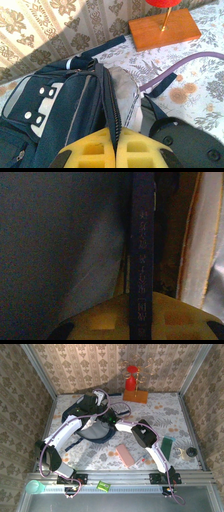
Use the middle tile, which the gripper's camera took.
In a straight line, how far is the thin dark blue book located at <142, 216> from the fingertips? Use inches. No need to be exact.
2 in.
